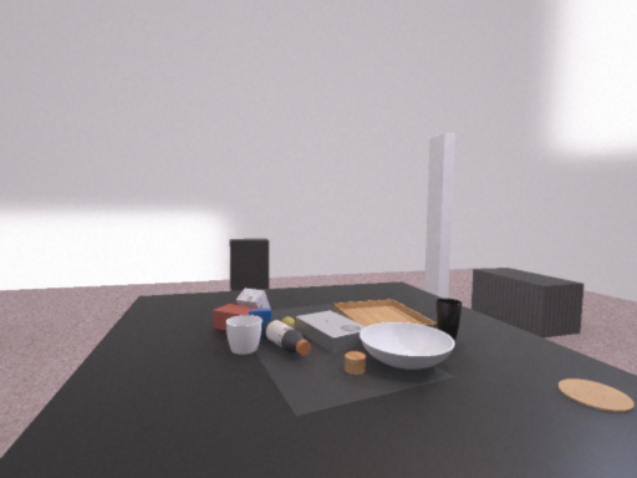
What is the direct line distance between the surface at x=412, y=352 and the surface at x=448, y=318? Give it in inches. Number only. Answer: 6
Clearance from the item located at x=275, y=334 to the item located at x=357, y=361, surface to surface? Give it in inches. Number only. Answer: 3
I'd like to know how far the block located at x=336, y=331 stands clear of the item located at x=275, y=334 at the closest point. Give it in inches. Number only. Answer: 2
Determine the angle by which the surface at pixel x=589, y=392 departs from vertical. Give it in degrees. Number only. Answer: 90
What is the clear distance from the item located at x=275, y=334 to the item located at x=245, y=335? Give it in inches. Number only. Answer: 1
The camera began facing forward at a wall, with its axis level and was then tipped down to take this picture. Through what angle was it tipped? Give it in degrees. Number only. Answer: 5
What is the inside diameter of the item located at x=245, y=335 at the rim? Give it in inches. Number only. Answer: 3
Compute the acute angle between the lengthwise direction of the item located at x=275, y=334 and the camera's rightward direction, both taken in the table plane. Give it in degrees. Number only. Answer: 54
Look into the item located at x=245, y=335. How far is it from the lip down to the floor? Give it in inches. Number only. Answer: 2
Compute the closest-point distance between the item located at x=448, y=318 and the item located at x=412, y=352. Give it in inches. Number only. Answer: 3
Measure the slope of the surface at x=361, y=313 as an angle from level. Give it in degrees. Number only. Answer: 2
